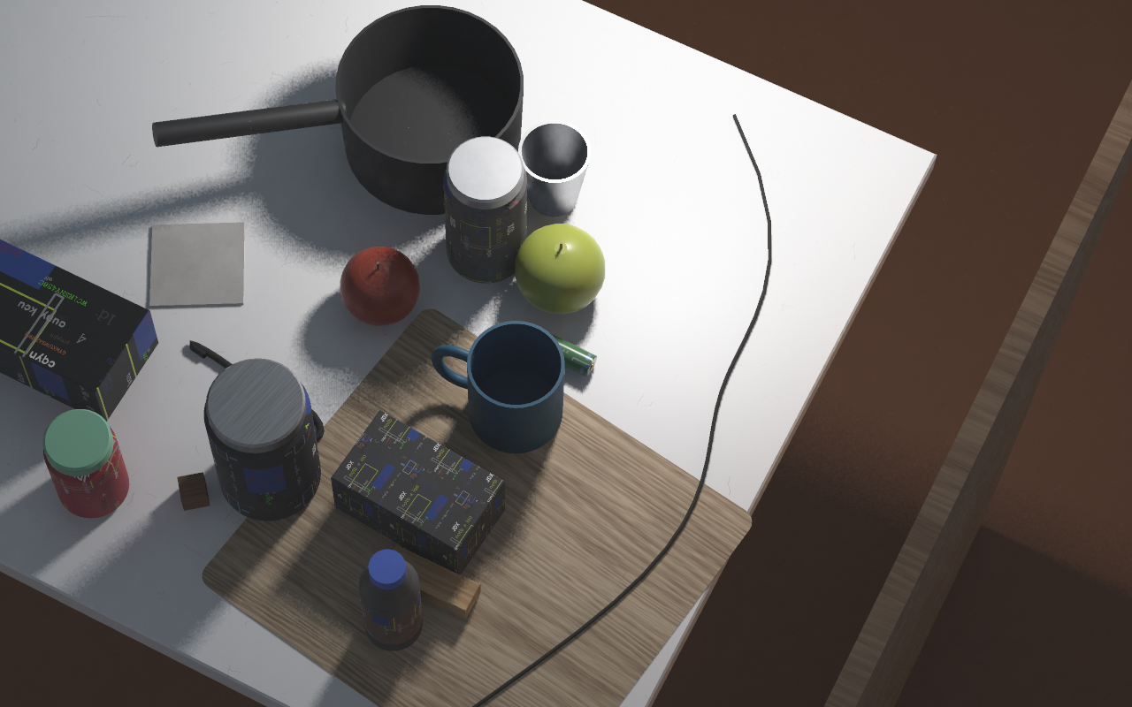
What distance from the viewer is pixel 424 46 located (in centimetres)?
241.9

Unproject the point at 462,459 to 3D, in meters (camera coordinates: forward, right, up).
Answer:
(2.195, -0.088, -0.090)

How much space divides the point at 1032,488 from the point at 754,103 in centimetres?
82.3

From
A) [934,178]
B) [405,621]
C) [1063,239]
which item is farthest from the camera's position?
[934,178]

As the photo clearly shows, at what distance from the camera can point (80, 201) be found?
2.376 meters

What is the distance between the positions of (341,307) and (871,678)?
2.257ft

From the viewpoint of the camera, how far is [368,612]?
83.54 inches

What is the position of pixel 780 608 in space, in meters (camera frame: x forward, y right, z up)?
(2.980, 0.248, -0.295)

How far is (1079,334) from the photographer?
10.335 ft

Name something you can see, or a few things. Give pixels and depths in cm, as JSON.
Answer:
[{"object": "block", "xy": [193, 491], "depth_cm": 222.1}, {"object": "box", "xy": [418, 493], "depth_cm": 218.0}]

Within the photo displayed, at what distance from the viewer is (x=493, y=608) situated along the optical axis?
220.1 cm

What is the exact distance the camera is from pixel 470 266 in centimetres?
231.6

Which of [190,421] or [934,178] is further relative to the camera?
[934,178]

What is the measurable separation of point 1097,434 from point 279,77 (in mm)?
1171

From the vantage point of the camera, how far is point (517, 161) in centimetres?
223.3

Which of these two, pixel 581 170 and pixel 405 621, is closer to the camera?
pixel 405 621

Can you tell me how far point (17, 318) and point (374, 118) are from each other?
1.287 ft

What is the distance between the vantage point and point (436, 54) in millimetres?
2431
